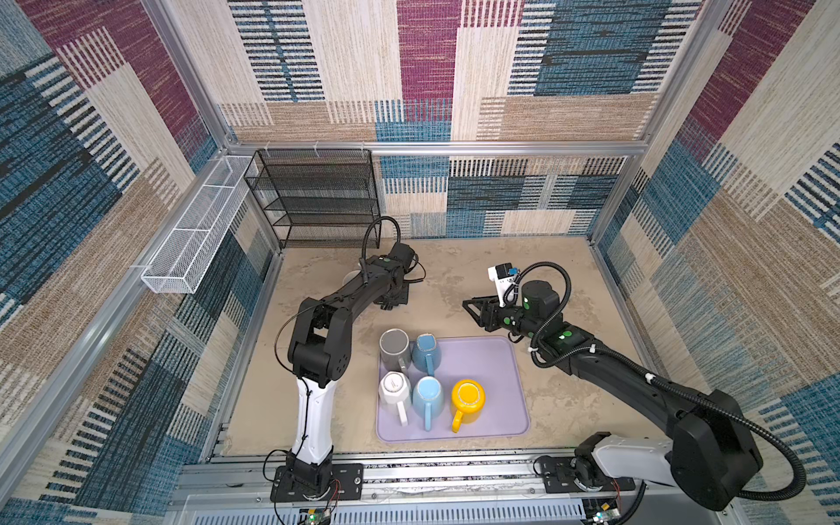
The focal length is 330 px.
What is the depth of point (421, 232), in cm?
125.3
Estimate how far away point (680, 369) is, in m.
0.870
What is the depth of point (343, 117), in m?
0.907
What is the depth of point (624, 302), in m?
1.105
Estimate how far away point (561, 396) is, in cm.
87.0
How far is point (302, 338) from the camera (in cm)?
56.6
